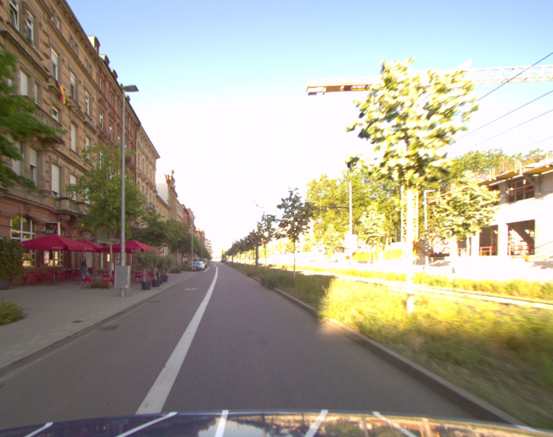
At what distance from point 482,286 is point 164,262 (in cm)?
1634

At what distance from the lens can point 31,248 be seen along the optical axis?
12.4 metres

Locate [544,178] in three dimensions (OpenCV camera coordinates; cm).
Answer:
(2496, -338, 3422)

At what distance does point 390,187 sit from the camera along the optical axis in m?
68.6

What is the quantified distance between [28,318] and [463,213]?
21.5m

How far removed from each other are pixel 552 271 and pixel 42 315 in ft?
75.9

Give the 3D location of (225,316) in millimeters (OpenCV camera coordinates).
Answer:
(-1568, 2907, 8284)

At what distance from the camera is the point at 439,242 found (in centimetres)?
8396

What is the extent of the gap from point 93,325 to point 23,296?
657 cm

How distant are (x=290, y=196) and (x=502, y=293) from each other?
10389 millimetres

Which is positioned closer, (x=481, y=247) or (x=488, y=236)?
(x=481, y=247)

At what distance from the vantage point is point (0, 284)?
10659mm

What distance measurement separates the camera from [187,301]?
11470mm

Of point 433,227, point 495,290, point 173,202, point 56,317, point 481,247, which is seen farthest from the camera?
point 433,227

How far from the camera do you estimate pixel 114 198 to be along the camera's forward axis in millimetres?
14192

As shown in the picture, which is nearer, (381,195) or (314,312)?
(314,312)

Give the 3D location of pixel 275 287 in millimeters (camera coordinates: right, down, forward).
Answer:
(-176, 3467, 14508)

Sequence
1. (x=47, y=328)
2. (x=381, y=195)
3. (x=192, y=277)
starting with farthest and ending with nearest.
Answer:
(x=381, y=195)
(x=192, y=277)
(x=47, y=328)

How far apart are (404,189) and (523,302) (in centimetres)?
983

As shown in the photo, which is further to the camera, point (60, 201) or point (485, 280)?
point (60, 201)

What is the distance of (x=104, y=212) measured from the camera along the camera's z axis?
15578 mm

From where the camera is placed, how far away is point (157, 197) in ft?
156

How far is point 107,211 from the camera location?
14.1m
